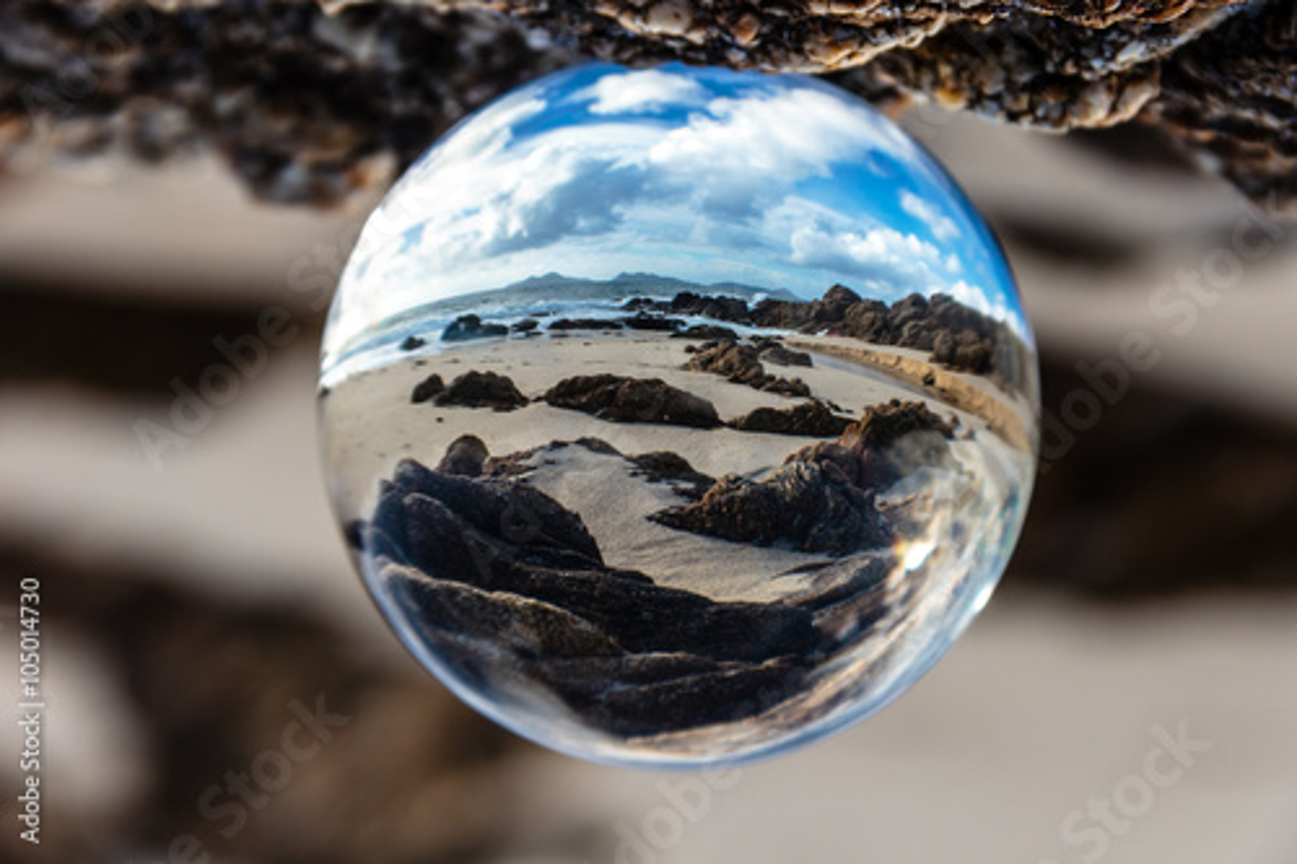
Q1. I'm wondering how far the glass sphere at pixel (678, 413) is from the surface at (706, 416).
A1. 0.003 meters

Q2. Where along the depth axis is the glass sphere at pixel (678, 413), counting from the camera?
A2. 0.185 meters

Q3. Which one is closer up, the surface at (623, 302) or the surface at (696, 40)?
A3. the surface at (623, 302)

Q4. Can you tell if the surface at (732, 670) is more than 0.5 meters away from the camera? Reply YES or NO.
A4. NO

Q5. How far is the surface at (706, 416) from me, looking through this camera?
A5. 0.185 meters

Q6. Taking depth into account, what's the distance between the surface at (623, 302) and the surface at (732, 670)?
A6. 0.044 meters

